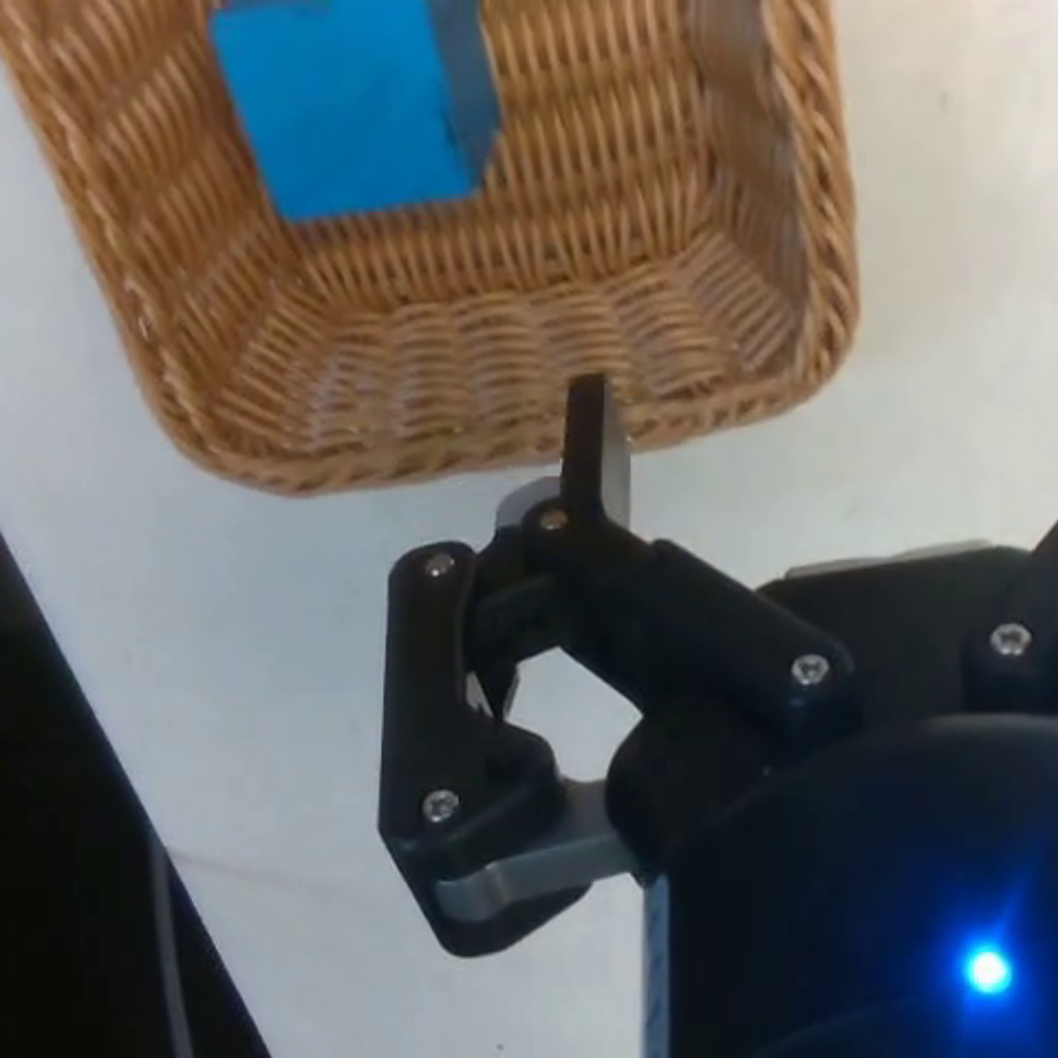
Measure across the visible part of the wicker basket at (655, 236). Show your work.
Actual span ≈ 19.0 cm
Edge pixels: (87, 246), (851, 246)
Span in pixels = 851 − 87 = 764 px
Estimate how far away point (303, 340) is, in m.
0.398
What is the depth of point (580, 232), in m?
0.385
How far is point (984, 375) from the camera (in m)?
0.434
